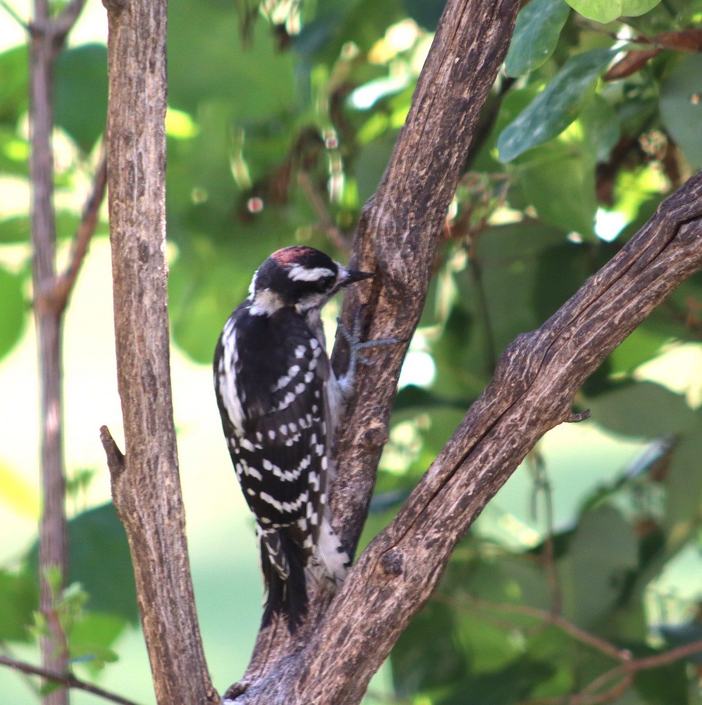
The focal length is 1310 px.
Set the gripper width for the black and white woodpecker at (287, 420): how wide is it? I need it in cm. No need to be exact. Write numbers in words.

Five centimetres.

Please tell me how long the black and white woodpecker at (287, 420) is. I need it in cm. No need to be exact. Write numbers in words.

Seventeen centimetres.

What's the span of the sunlit leaf at (554, 103) along its longest direction? I need it in cm. No need to be exact. Write numbers in words.

Six centimetres.

Which is further into the scene, the sunlit leaf at (554, 103) or the black and white woodpecker at (287, 420)?

The black and white woodpecker.

